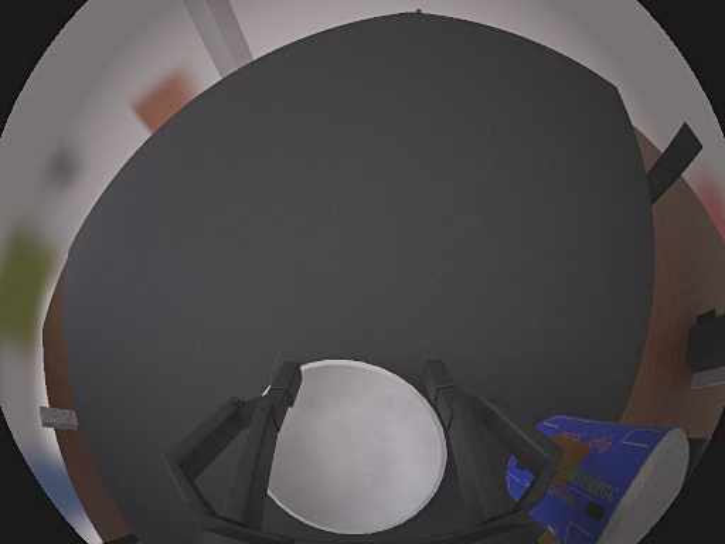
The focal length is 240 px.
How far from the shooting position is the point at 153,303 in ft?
0.645

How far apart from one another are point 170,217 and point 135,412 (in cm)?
25.1

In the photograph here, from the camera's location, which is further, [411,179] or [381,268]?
[411,179]

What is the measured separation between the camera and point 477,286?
163 millimetres

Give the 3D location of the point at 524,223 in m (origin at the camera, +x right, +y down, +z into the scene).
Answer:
(0.144, -0.043, 0.177)

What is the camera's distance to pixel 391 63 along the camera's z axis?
0.337 metres

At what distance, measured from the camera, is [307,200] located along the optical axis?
0.701 ft

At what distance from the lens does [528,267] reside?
162 millimetres

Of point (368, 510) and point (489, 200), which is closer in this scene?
point (368, 510)

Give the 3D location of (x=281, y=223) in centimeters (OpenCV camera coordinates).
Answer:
(-7.4, -4.5, 20.8)

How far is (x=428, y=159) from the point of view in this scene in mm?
216

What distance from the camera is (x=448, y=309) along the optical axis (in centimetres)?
16.0

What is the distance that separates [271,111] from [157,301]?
31.9 cm

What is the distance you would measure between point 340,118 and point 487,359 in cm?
30.6

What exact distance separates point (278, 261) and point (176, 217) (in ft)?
0.621

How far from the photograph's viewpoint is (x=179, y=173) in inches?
11.23

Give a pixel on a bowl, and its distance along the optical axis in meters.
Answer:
(356,449), 0.127 meters

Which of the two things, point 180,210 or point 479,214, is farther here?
point 180,210
